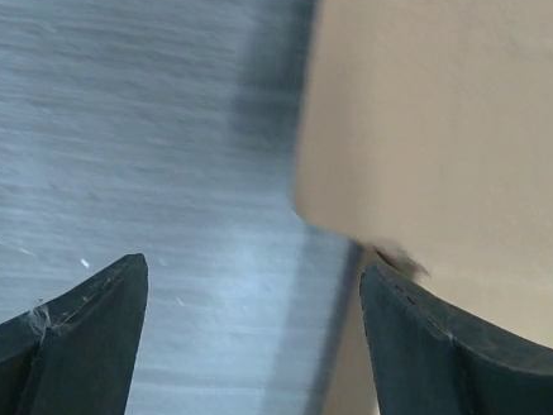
[INFO] Euclidean pixel (449, 281)–pixel (120, 196) (centimeters): 16.3
[INFO] pixel (449, 281) range from camera (centimeters): 24.6
[INFO] direct distance pixel (101, 314)–pixel (357, 275) (centimeters): 16.7
[INFO] camera depth of pixel (120, 196) (centimeters): 22.8
